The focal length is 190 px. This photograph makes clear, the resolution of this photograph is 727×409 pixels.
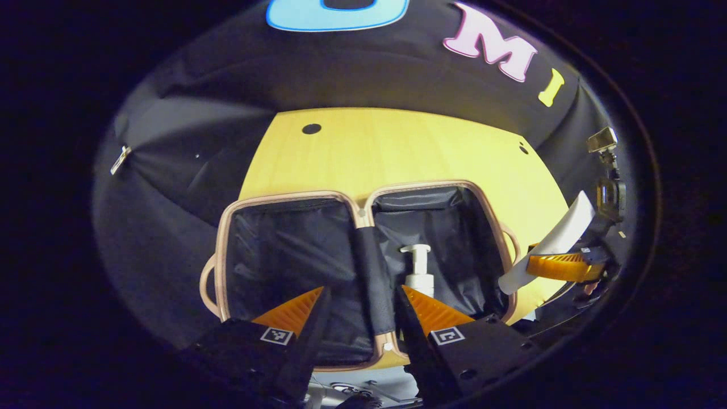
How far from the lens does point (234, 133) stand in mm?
448

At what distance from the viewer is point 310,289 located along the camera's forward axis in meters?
0.23

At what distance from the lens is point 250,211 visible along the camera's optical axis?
0.881 ft

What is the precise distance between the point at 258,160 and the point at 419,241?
1.457ft

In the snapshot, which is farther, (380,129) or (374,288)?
(380,129)

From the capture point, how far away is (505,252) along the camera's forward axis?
222 millimetres

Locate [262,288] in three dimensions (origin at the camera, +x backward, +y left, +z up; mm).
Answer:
(-218, 157, -137)

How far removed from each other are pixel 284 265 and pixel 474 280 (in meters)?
0.32

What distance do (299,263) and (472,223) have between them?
0.30m

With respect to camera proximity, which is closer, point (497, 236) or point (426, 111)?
point (497, 236)

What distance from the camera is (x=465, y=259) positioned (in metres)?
0.28

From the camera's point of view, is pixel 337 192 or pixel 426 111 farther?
pixel 426 111

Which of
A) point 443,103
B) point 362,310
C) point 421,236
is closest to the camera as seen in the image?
point 362,310

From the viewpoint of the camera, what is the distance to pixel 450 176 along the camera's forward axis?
392mm

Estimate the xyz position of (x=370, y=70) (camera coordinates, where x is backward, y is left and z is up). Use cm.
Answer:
(-33.1, -0.8, 38.6)

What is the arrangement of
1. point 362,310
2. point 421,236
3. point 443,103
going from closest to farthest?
point 362,310 < point 421,236 < point 443,103

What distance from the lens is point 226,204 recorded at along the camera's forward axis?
20.09 inches

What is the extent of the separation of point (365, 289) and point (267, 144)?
0.48m

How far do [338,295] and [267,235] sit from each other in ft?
0.50

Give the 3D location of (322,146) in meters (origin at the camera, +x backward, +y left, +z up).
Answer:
(-0.439, 0.116, 0.179)

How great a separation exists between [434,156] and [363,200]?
0.746 feet

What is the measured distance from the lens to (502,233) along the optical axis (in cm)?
23.7

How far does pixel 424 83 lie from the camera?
1.238 feet
